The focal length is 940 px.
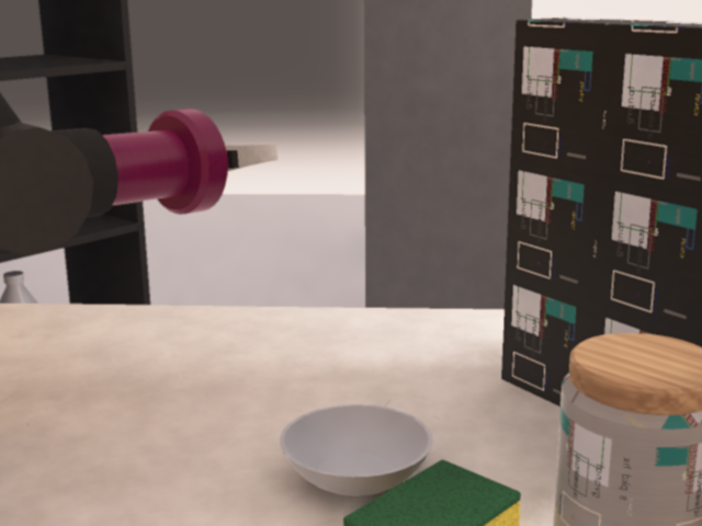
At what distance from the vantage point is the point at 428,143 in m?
2.740

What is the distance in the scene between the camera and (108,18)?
4.656 ft

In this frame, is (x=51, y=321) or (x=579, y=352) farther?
(x=51, y=321)

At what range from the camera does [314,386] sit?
833 mm

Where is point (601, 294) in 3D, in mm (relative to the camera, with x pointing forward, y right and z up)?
(729, 194, -24)

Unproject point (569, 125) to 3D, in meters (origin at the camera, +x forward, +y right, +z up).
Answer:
(0.725, 0.169, 0.106)

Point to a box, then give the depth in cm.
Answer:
[646,193], 67.8 cm

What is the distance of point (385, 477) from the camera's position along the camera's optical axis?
625mm

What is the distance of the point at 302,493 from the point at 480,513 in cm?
13.8

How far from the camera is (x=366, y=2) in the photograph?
2.634 meters

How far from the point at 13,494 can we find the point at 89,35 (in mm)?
971

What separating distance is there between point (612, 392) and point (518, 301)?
0.322 m

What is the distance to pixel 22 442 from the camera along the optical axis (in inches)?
29.00

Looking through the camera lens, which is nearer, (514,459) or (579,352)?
(579,352)

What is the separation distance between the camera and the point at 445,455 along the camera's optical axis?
0.712 metres

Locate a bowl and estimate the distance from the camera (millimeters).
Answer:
[355,447], 711 millimeters

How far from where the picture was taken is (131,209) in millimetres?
1493

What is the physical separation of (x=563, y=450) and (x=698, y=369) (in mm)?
85

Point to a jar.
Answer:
(641, 433)
